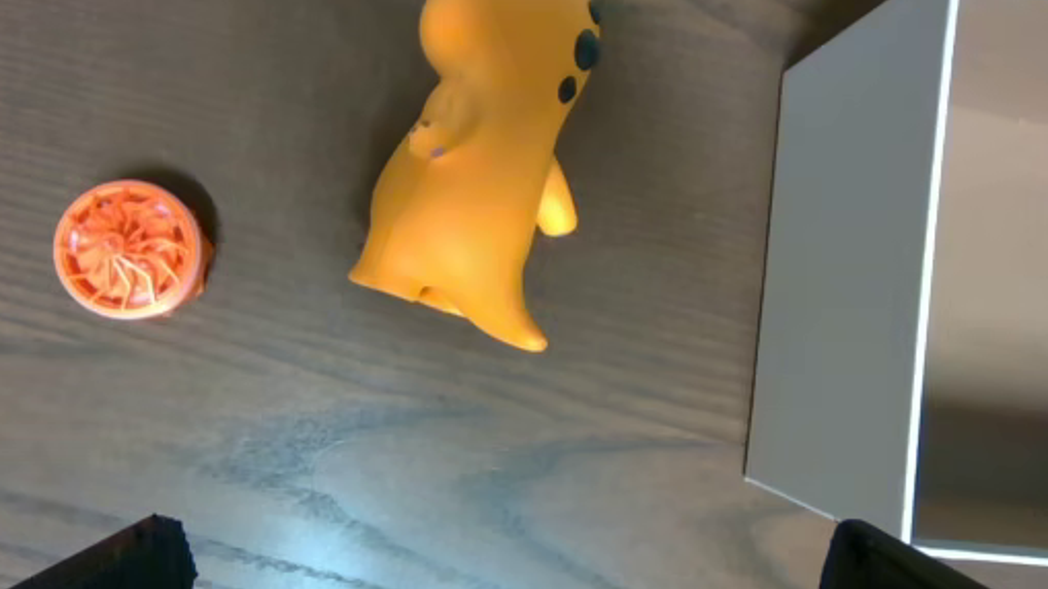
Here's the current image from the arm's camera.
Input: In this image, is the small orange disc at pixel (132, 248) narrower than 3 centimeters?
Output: No
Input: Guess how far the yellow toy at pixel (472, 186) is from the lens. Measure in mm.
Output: 220 millimeters
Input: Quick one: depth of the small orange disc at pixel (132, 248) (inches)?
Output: 9.7 inches
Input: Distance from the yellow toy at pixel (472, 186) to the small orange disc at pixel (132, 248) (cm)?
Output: 13.0 centimeters
